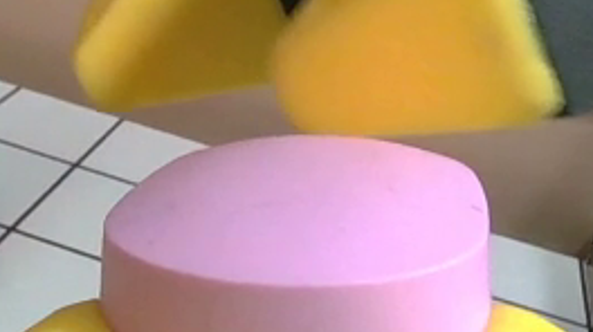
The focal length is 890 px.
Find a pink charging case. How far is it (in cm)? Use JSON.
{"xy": [299, 281], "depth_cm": 7.3}
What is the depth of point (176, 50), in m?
0.204
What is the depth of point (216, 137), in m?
0.824
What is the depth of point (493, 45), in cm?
12.3
